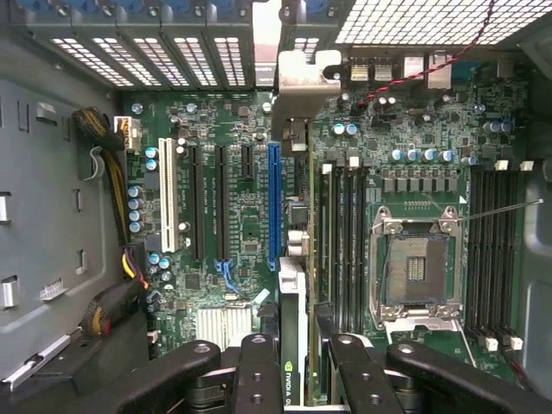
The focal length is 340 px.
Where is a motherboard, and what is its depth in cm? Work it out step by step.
Pixel: (398, 172)
Edges: (132, 236), (519, 226)
Apparent size = √((519 − 132)² + (236 − 226)²) = 387 px
Physical size ≈ 31.5 cm
Distance = focal length × physical size ÷ apparent size = 340 × 31.5 ÷ 387 = 27.7 cm
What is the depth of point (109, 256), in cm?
24.8
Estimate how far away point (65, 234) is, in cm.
19.7
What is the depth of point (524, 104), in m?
0.273
